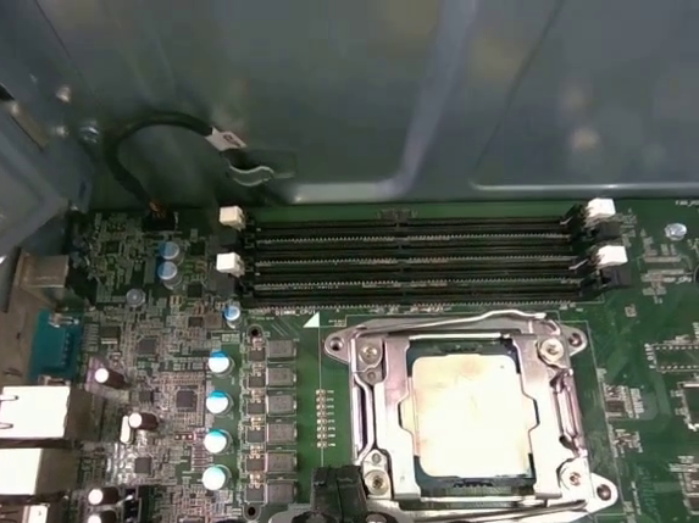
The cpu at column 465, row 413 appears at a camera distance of 6.8 inches.
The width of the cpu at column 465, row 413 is 1.9 inches.
